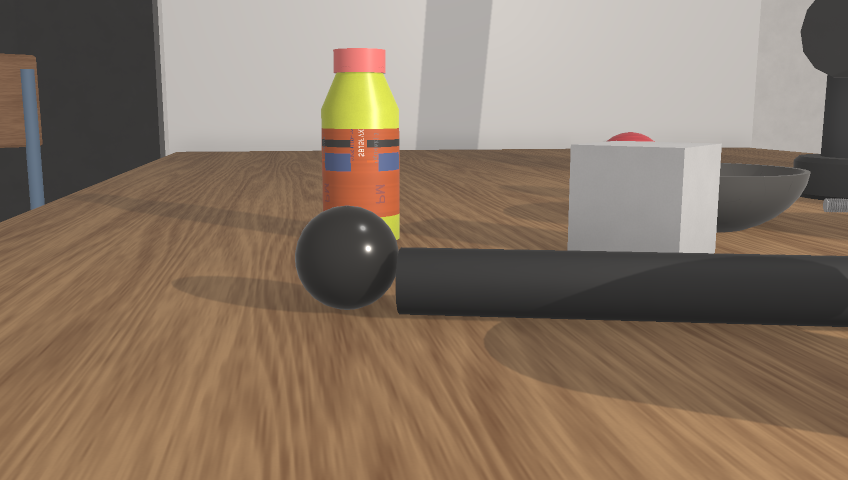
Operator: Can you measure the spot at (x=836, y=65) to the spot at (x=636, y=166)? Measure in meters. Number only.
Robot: 0.373
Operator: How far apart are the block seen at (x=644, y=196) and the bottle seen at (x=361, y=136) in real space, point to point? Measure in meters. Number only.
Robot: 0.157
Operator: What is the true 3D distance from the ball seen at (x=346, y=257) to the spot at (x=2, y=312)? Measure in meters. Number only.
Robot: 0.135
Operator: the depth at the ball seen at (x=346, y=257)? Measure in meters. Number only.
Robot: 0.286
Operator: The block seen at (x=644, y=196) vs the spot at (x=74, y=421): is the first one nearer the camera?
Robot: No.
